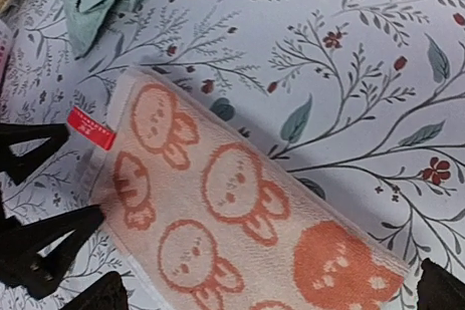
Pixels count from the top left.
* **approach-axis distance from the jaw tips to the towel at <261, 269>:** 7cm
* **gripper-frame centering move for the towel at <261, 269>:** 1cm to the left; 7cm down
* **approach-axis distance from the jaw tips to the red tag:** 16cm
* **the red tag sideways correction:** 15cm to the left
